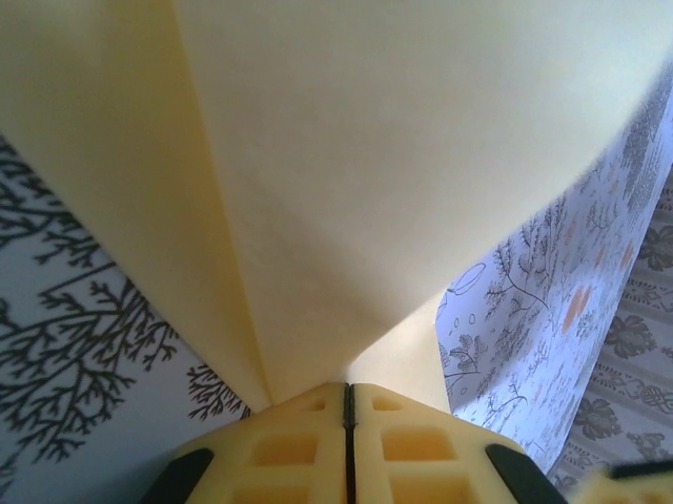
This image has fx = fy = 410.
how much to move the arm left or right and up or down so it lines up with the creased paper @ <380, 179>
Use millimetres. A rough figure will do. Tell me briefly.
Translate 6 millimeters right and 49 millimeters up.
how far forward must the claw go to be level with the creased paper @ <380, 179>
Use millimetres. A rough figure will do. Tell me briefly.
About 12 millimeters, forward only.
